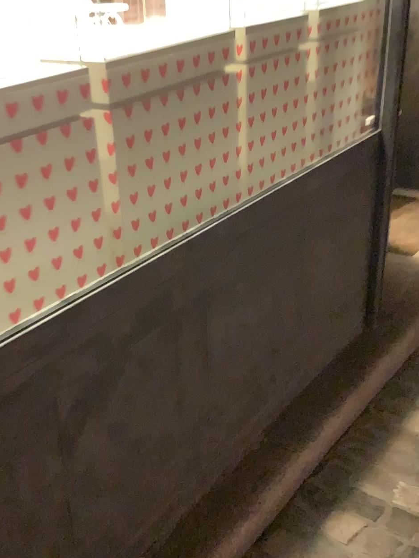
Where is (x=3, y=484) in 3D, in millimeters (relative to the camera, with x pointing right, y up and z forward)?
(-347, -347, 1188)

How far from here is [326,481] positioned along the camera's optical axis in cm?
197

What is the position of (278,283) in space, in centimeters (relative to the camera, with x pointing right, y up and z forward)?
(18, -1, 189)

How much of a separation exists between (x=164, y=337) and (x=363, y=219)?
1015 millimetres

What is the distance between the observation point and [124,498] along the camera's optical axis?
1.53 meters

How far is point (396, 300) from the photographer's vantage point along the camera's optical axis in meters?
2.67

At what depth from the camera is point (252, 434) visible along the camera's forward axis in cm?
196

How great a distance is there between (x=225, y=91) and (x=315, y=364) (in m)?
0.90

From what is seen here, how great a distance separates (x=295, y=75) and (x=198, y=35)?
0.47 m

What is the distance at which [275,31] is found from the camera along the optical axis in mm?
2050

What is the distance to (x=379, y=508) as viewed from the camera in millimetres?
1877

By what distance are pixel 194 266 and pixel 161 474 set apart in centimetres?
49

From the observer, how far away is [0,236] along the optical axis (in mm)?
1326

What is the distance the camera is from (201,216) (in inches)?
71.6

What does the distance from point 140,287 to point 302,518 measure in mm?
833

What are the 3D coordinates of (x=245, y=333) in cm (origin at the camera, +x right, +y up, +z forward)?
(9, -14, 180)

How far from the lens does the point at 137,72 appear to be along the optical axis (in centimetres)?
157

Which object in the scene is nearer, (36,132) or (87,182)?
(36,132)

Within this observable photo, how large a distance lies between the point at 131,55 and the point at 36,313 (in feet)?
2.13
